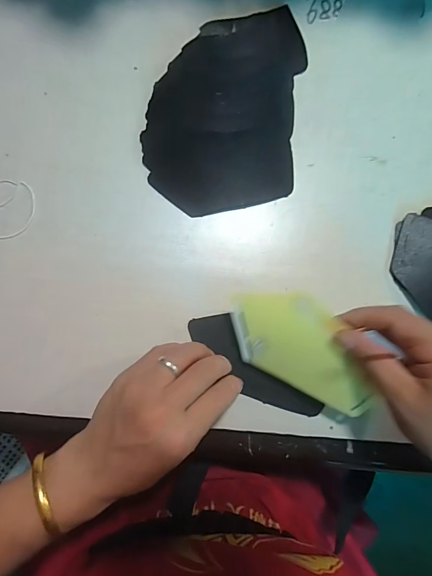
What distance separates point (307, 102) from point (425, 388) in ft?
0.894

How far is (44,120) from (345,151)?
11.43 inches

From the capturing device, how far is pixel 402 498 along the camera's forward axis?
1.419 ft

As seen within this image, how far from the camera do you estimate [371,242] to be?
32.8cm

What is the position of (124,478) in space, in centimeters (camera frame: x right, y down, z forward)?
(-6.3, 13.2, 23.5)

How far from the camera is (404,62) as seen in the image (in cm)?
34.9

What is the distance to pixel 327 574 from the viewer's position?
202 mm

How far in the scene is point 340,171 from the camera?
0.336 m

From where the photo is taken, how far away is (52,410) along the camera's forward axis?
29.1cm

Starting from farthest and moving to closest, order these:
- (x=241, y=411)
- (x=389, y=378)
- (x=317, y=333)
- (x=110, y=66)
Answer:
1. (x=110, y=66)
2. (x=241, y=411)
3. (x=317, y=333)
4. (x=389, y=378)

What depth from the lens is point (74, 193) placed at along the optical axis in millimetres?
318

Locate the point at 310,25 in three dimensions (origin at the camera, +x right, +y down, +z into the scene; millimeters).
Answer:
(95, -263, 352)

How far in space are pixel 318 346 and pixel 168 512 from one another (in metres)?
0.206

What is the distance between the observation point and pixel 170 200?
0.323m

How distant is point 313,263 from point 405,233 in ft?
0.289

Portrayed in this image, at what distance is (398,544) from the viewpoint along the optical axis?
16.23 inches

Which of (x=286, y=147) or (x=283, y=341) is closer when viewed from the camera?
(x=283, y=341)

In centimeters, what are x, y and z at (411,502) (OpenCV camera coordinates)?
(23.6, 26.0, 42.6)

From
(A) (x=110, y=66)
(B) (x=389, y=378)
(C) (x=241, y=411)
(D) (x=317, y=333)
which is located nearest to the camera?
(B) (x=389, y=378)

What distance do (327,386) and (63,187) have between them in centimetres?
29.1

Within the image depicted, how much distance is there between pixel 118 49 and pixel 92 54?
2.5 centimetres

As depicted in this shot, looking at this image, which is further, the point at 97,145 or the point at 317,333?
the point at 97,145
